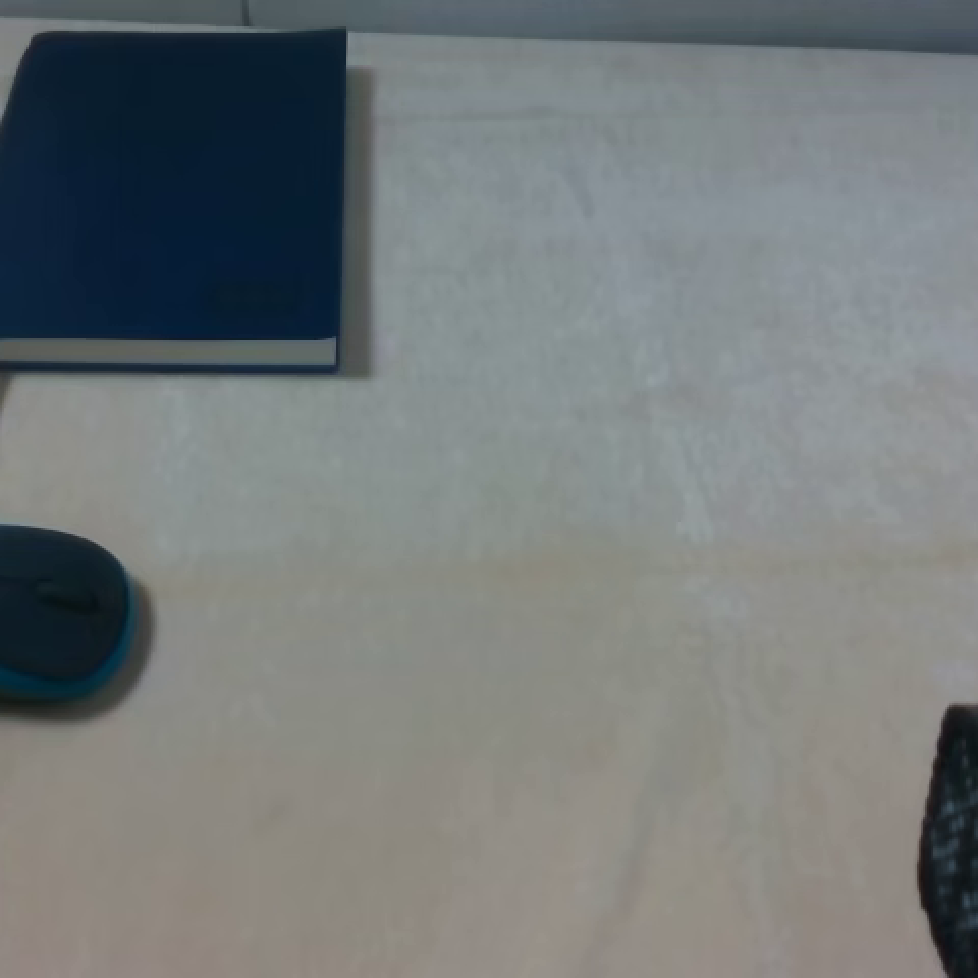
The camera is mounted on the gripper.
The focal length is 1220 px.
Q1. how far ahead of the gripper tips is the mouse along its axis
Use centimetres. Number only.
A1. 23.9

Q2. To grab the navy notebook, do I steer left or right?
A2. left

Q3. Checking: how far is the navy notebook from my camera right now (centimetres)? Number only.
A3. 51.7

